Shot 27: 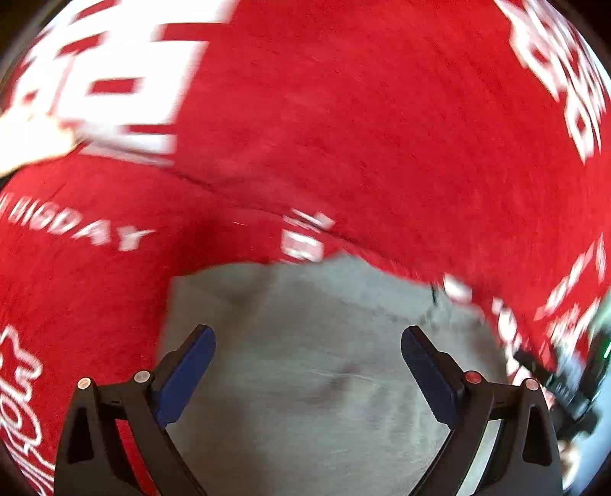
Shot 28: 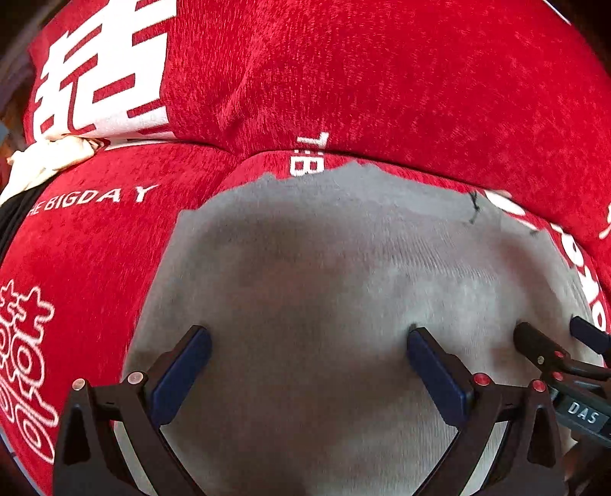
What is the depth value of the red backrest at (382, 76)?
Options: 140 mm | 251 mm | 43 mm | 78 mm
140 mm
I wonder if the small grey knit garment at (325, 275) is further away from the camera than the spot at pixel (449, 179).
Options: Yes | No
No
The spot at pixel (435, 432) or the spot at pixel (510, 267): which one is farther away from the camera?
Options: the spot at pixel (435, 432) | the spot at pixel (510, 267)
the spot at pixel (510, 267)
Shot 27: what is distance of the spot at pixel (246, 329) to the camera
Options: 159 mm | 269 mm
159 mm
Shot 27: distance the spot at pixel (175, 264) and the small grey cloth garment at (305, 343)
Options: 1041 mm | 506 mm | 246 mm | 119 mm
119 mm
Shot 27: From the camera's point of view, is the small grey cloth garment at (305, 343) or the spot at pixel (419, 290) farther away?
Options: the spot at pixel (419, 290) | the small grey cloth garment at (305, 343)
the spot at pixel (419, 290)
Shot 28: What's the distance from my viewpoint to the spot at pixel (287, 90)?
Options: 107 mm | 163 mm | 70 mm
163 mm
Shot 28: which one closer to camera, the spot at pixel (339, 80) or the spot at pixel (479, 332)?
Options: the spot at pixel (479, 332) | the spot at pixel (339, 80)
the spot at pixel (479, 332)
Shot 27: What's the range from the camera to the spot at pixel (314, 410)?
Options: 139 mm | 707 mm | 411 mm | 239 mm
139 mm
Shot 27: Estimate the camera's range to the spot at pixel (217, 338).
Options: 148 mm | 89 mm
148 mm
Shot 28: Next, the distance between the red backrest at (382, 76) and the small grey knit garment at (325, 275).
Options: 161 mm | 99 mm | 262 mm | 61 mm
161 mm
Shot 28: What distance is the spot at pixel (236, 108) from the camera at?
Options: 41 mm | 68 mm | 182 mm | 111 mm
182 mm
